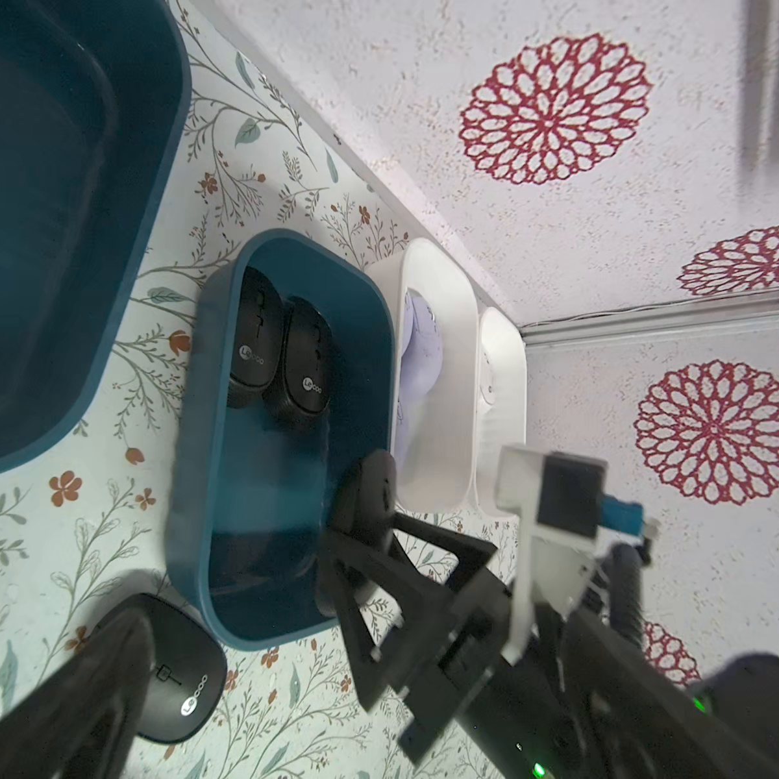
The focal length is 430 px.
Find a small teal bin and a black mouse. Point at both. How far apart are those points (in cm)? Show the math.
Small teal bin: pixel (256, 480), depth ≈ 32.8 cm
Black mouse: pixel (260, 309), depth ≈ 31.5 cm
Difference in the image plane ≈ 11.8 cm
Depth difference = 32.8 − 31.5 = 1.3 cm
Distance = √(difference in the image plane² + depth difference²) = √(11.8² + 1.3²) = 11.9 cm
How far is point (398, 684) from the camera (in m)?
0.201
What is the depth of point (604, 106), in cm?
40.9
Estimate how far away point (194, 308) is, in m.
0.300
